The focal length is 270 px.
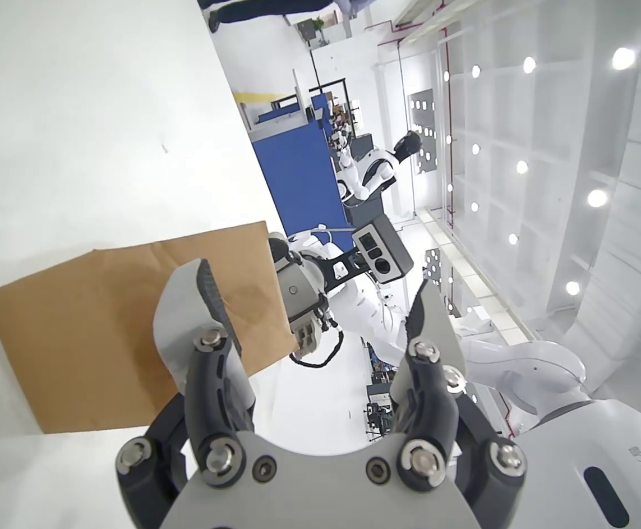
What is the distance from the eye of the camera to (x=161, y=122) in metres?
0.290

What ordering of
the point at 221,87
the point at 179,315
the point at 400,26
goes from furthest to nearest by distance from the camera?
the point at 400,26
the point at 221,87
the point at 179,315

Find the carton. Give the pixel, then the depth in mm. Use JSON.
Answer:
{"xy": [111, 327], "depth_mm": 124}

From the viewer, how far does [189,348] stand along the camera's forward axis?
0.268 feet

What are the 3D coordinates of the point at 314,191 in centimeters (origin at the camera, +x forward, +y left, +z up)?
(111.8, 2.3, 29.9)

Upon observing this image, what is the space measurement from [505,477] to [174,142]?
0.376 m

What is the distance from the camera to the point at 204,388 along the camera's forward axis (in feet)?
0.219

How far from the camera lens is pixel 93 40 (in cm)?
21.7

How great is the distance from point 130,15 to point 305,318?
14.27 inches

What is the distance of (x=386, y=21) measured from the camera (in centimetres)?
580.3

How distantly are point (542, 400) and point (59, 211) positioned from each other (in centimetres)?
70.1

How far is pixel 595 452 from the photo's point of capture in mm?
294

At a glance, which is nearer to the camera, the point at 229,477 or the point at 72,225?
the point at 229,477

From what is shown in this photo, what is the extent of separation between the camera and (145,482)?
0.057m

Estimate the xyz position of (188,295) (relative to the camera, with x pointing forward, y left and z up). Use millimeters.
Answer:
(91, 46, -11)

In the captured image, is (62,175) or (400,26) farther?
(400,26)

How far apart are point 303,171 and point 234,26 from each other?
290.3cm

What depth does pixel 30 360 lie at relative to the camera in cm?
11.7
